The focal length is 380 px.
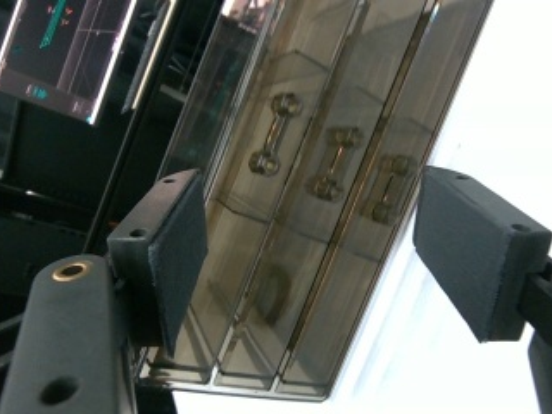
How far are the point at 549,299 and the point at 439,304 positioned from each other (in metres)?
0.100

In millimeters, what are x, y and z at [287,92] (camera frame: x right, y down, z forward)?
(5, -47, 154)

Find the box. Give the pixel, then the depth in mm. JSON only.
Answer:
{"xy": [309, 130], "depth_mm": 162}

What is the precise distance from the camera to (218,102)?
149 millimetres

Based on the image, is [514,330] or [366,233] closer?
[514,330]

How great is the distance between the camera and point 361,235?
0.183 m

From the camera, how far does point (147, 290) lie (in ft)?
0.249

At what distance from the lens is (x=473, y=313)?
0.269 ft

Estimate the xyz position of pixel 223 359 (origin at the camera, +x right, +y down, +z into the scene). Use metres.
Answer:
(-0.024, 0.069, 0.169)

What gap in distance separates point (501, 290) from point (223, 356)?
0.128m

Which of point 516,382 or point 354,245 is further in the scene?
point 354,245

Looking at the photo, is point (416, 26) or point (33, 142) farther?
point (33, 142)

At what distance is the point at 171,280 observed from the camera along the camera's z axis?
82mm

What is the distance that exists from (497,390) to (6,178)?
1788 mm

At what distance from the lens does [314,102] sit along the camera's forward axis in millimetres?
160

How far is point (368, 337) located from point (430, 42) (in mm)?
148

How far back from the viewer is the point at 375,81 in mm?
170

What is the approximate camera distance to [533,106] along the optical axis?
151 mm
